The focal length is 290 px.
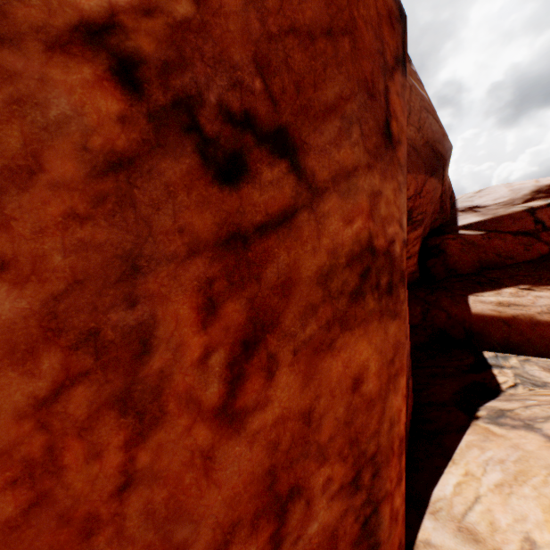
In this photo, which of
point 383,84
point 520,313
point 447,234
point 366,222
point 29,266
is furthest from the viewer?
point 447,234

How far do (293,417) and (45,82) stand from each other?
6.78 ft

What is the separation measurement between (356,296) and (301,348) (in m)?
0.50

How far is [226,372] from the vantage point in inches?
60.6

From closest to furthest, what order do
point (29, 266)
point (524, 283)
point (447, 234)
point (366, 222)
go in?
point (29, 266) → point (366, 222) → point (524, 283) → point (447, 234)

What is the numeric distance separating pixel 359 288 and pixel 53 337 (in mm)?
1666

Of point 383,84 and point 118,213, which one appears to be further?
point 383,84

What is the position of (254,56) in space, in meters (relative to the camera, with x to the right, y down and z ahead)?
(-0.11, -1.17, 1.53)

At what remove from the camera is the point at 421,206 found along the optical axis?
10542mm

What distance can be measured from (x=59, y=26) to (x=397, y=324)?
264 centimetres

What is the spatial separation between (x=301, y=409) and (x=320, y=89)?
193 centimetres

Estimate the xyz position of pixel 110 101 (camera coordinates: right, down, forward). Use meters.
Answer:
(-0.74, -0.78, 1.26)

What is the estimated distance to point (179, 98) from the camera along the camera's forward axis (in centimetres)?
138

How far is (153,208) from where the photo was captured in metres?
1.36

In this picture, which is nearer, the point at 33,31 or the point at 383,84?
the point at 33,31

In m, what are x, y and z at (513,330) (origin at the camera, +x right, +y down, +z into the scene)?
(7.14, 1.66, 8.64)

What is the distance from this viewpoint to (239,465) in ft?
5.22

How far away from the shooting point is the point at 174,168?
4.55 feet

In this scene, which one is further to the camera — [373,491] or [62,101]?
[373,491]

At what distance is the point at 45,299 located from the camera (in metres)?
1.20

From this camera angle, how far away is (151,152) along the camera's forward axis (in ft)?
4.40

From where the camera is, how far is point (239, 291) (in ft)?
5.08

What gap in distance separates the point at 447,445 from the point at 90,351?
200 inches
